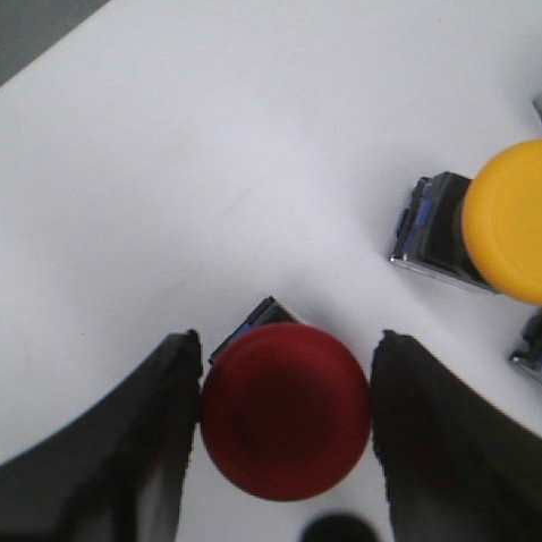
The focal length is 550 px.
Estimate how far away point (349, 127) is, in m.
0.20
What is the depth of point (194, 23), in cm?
20.1
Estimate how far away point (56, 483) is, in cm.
6.4
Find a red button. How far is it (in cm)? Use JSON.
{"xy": [285, 397], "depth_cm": 11.3}
